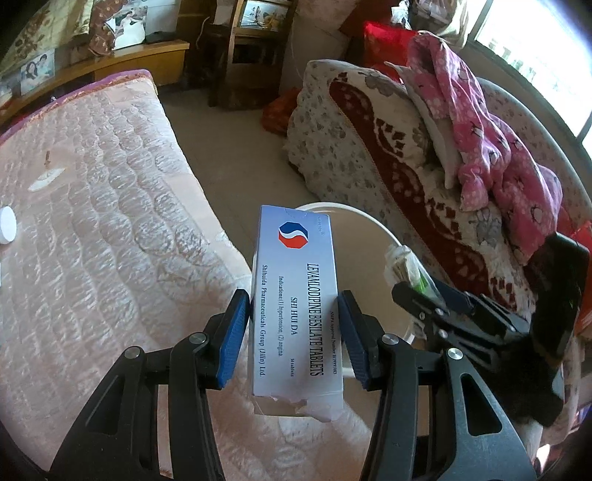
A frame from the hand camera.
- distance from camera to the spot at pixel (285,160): 98.8 cm
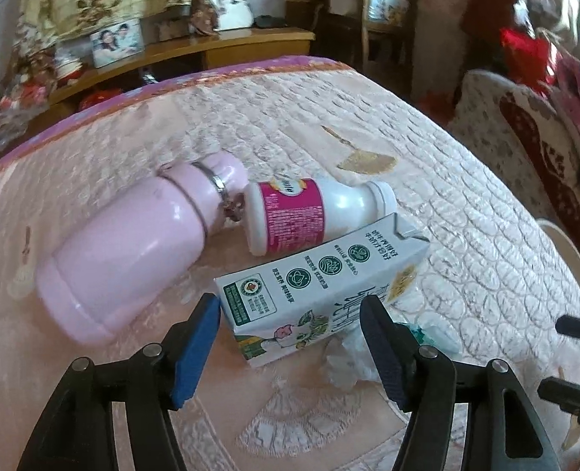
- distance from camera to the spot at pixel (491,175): 27.6 cm
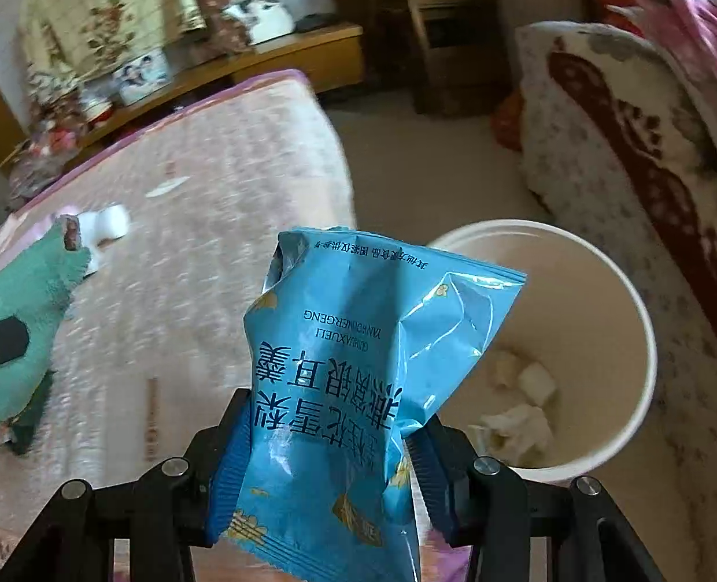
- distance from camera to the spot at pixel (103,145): 120.1 cm
